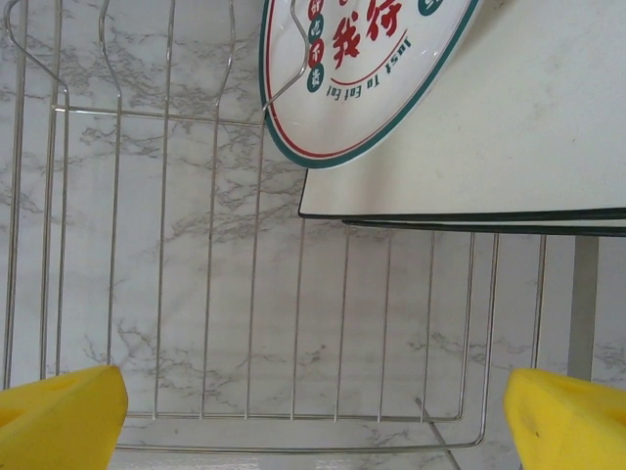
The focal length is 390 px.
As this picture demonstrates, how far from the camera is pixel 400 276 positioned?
0.287 m

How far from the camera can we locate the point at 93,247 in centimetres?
26.7

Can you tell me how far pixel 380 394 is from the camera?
11.34 inches

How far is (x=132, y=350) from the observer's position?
271mm

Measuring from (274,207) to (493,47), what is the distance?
0.169 m

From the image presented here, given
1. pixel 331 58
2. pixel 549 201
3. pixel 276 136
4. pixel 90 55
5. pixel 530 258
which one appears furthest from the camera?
pixel 530 258

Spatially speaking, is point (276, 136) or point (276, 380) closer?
point (276, 136)

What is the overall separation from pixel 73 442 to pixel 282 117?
0.199 m

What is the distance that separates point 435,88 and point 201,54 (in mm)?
176

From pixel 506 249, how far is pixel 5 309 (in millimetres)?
364

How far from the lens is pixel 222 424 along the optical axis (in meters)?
0.278

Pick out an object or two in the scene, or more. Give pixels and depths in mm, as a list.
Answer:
- round plate [361, 69]: 187 mm
- rack [285, 448]: 281 mm

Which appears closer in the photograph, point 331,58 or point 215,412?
point 331,58

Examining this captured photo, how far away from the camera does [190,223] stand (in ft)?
0.893

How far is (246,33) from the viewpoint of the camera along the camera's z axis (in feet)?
0.892

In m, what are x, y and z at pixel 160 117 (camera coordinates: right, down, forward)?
(-0.106, -0.084, 0.268)

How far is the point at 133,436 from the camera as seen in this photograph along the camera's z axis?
0.273 m

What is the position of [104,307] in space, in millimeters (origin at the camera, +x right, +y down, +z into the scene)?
(-146, 49, 268)
